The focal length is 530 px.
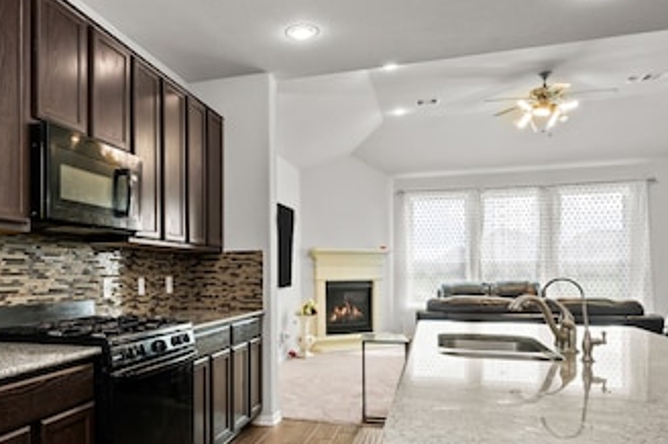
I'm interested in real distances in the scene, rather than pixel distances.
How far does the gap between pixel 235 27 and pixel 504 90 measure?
3.94 metres

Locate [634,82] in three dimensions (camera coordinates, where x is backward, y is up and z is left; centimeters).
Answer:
(-654, 144, -310)

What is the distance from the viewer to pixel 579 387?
1463 mm

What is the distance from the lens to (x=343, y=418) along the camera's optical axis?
4.12 metres

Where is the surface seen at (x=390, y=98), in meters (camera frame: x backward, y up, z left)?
(-6.34, 1.35, -0.55)

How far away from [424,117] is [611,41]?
2687mm

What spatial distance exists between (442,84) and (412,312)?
3974 millimetres

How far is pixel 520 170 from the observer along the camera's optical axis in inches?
347

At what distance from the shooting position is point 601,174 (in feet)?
28.5

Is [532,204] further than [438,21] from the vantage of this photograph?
Yes

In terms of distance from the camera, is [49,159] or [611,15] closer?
[49,159]

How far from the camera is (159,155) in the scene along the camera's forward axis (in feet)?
9.97

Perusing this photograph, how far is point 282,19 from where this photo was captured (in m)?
3.18

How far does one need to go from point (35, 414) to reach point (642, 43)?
554 cm

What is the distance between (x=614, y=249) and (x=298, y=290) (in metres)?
4.61

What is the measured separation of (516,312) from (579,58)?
8.30 feet

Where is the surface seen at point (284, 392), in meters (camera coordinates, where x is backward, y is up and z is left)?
(-5.02, -1.66, 0.51)

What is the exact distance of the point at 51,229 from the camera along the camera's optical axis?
214cm

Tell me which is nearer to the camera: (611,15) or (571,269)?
(611,15)

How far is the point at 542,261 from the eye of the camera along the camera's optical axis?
868 centimetres

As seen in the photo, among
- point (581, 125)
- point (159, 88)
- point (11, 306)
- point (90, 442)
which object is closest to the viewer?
point (90, 442)

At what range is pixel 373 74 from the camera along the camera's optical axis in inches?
212

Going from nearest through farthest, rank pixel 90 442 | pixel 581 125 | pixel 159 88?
pixel 90 442 → pixel 159 88 → pixel 581 125
